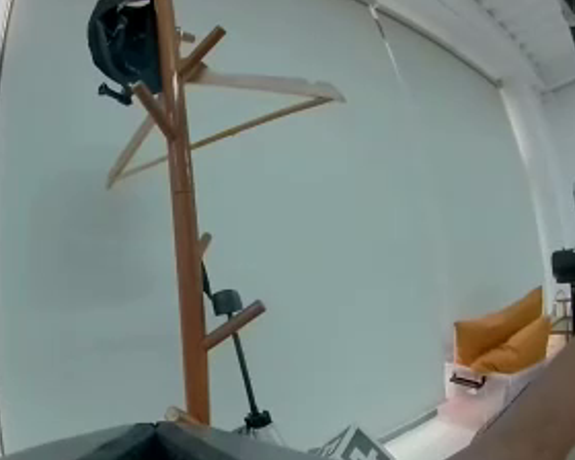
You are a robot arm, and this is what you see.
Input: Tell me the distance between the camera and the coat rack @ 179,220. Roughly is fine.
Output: 381 millimeters.
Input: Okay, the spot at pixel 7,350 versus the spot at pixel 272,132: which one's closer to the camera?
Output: The spot at pixel 7,350.
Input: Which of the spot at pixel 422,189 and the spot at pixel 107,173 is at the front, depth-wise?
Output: The spot at pixel 107,173.
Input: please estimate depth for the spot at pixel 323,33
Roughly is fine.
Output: 1395 millimeters.
